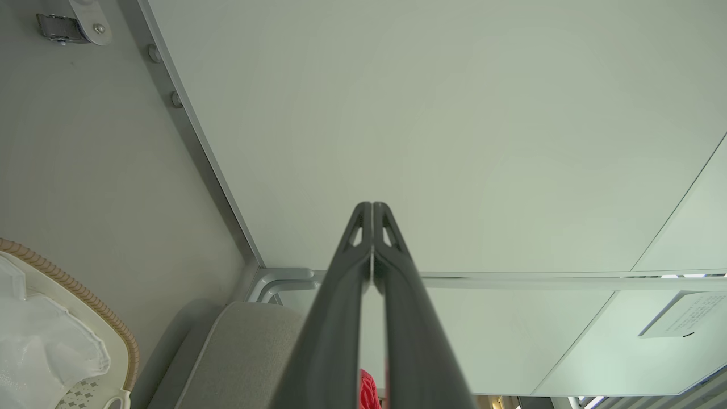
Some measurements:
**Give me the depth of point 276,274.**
approx. 33.2 inches

